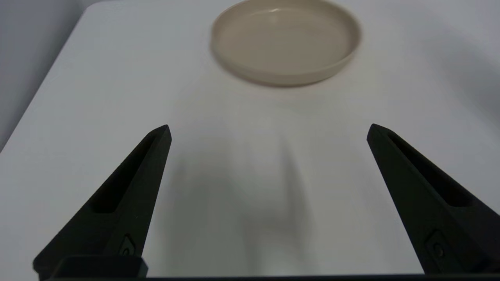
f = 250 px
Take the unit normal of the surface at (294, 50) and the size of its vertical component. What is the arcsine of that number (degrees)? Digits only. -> 88
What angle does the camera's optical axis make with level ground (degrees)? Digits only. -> 52
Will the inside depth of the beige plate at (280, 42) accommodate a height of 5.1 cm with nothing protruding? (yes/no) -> No
